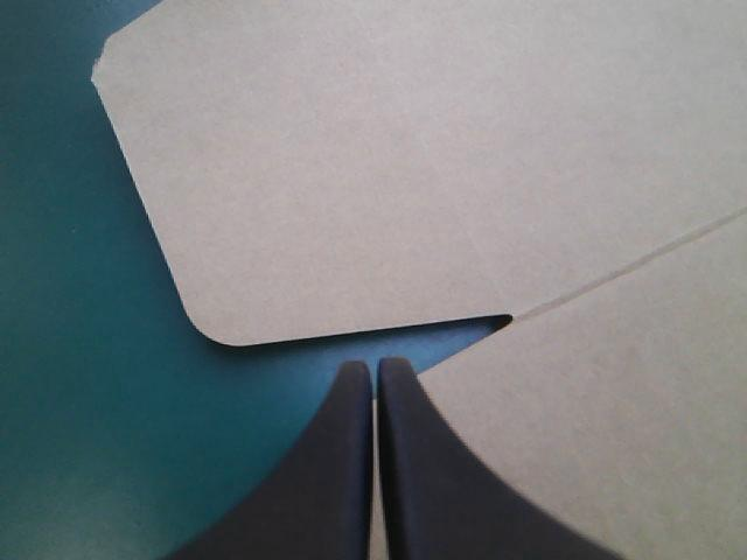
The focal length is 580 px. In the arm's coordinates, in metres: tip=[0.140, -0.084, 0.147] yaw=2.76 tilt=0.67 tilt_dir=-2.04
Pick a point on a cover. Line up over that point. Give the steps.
Cover: at (315, 187)
Where the gripper would land: (360, 414)
Error right in the image ≈ -0.015 m
Error up in the image ≈ 0.082 m
Image right, in the arm's axes = (cos(yaw), sin(yaw)) = (cos(2.76), sin(2.76)) = (-0.928, 0.372)
Image up, in the arm's axes = (-sin(yaw), cos(yaw)) = (-0.372, -0.928)
Move = error right × image right + error up × image up = -0.015 × (-0.928, 0.372) + 0.082 × (-0.372, -0.928) = (-0.017, -0.082) m
Target = tip + move = (0.140, -0.084) + (-0.017, -0.082) = (0.123, -0.166) m
Distance to move = √((-0.017)² + (-0.082)²) = 0.084 m
Lined up to begin with (within 0.02 m)? 0.084 ≥ 0.02, so no
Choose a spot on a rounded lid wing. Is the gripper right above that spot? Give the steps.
Rounded lid wing: at (385, 176)
Where the gripper would land: (360, 414)
Error right in the image ≈ 0.012 m
Error up in the image ≈ 0.087 m
Image right, in the arm's axes = (cos(yaw), sin(yaw)) = (cos(2.76), sin(2.76)) = (-0.928, 0.372)
Image up, in the arm's axes = (-sin(yaw), cos(yaw)) = (-0.372, -0.928)
Move = error right × image right + error up × image up = 0.012 × (-0.928, 0.372) + 0.087 × (-0.372, -0.928) = (-0.043, -0.076) m
Target = tip + move = (0.140, -0.084) + (-0.043, -0.076) = (0.097, -0.160) m
Distance to move = √((-0.043)² + (-0.076)²) = 0.087 m
Lined up (within 0.02 m)? 0.087 ≥ 0.02, so no
